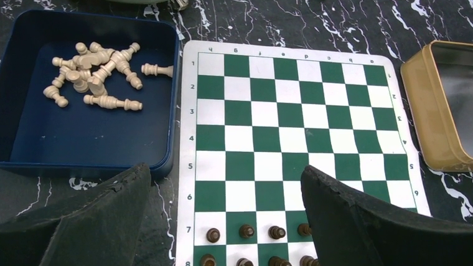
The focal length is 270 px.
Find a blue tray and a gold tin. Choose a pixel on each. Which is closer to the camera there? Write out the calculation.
Blue tray: pixel (83, 141), depth ≈ 32.1 cm
Gold tin: pixel (469, 141), depth ≈ 40.2 cm
Comparison: 32.1 < 40.2
Closer: blue tray
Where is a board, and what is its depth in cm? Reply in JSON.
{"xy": [285, 107], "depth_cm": 37.7}
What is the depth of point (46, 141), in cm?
31.4
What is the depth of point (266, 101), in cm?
37.5
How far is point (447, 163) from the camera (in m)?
0.353
